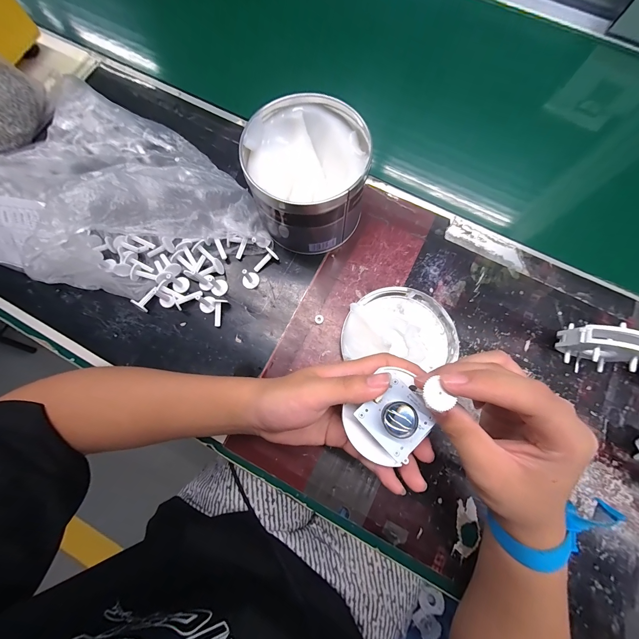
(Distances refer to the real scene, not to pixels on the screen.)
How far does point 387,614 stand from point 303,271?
505 mm

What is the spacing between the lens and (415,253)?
0.35 meters

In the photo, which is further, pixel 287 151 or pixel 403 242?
pixel 403 242

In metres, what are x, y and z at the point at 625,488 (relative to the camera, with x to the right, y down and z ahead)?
(0.315, 0.174, 0.290)

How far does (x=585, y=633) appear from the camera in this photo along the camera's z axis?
0.865 feet

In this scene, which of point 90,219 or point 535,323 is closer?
point 90,219

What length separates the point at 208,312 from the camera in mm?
336

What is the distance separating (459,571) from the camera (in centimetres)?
27.6

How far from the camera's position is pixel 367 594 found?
0.41 m

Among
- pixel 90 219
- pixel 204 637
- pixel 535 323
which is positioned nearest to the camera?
pixel 204 637

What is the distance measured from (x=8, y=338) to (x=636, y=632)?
1.57 m

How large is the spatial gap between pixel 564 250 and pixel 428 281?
27.77 inches

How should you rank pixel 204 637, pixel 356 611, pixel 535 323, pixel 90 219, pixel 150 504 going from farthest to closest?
pixel 150 504, pixel 356 611, pixel 535 323, pixel 90 219, pixel 204 637

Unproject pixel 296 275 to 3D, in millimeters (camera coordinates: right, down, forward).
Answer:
(-28, -55, 350)

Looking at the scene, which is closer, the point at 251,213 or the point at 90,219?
the point at 90,219

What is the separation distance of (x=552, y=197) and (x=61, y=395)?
3.594ft

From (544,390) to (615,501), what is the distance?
275 mm

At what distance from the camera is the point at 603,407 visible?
12.23 inches

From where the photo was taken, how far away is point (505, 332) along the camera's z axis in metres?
0.33

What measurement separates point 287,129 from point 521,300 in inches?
13.12

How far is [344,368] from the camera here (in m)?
0.23

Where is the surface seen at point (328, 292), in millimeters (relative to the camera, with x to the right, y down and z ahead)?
(10, -32, 343)

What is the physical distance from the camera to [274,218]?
0.34 metres
